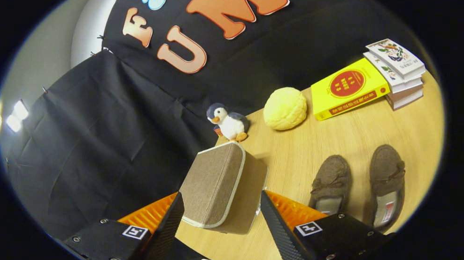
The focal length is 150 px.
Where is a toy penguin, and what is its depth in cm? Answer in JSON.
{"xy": [228, 122], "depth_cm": 65.8}
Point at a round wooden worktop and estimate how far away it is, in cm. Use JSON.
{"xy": [329, 144], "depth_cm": 34.4}
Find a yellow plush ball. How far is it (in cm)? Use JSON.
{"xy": [285, 108], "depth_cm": 44.6}
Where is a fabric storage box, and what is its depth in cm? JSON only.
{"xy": [217, 186], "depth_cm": 30.9}
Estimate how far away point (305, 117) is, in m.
0.457
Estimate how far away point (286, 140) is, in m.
0.486
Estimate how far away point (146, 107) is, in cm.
101.8
